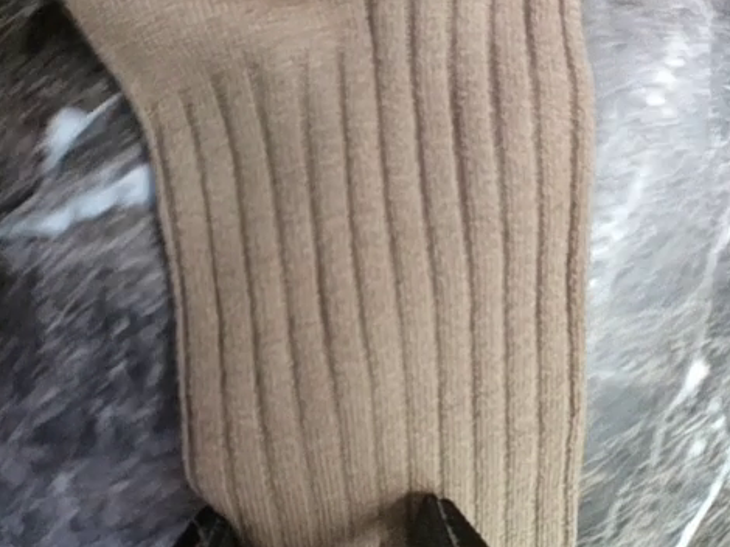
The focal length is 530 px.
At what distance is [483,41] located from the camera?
8.6 centimetres

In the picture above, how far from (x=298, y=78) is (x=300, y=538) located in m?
0.082

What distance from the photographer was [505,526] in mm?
99

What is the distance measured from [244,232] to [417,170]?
0.030 metres

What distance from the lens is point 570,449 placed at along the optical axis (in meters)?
0.099

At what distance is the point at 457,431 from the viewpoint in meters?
0.094

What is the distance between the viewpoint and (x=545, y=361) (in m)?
0.095

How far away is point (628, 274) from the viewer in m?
0.098

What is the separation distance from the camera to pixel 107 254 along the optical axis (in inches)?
3.35

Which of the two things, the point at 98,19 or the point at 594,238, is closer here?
the point at 98,19

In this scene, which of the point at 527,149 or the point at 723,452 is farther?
the point at 723,452

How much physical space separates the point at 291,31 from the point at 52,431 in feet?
0.284

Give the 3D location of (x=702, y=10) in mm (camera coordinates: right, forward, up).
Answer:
(78, 93, 57)

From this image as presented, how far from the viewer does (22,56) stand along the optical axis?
7.8 cm

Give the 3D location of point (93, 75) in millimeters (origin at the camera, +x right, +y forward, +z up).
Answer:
(-47, 80, 35)

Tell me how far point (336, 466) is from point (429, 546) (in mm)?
22

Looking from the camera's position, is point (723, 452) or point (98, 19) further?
point (723, 452)

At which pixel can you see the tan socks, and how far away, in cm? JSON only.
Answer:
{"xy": [361, 181], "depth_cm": 8.6}
